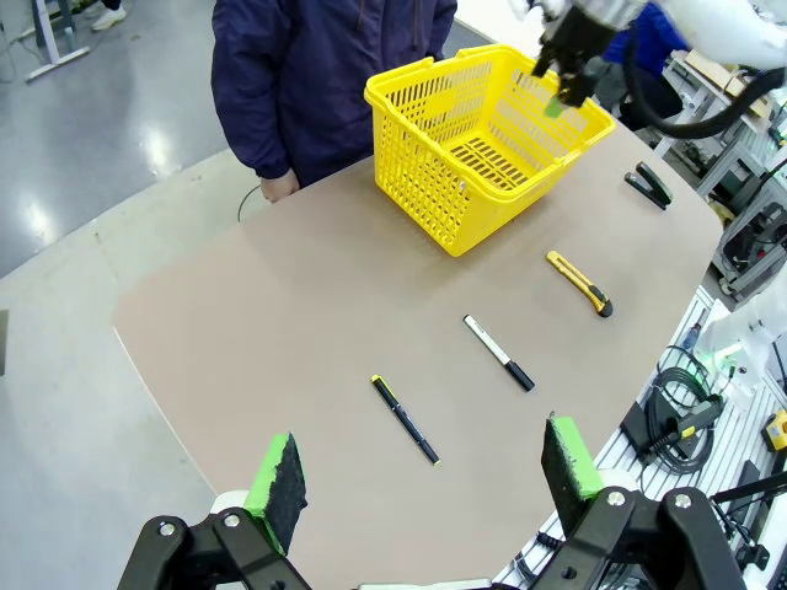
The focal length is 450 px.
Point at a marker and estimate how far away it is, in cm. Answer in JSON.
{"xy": [512, 368], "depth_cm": 58.8}
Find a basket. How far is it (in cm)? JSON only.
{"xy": [433, 116], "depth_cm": 69.2}
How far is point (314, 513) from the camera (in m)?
0.461
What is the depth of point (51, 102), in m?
1.891
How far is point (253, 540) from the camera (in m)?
0.084
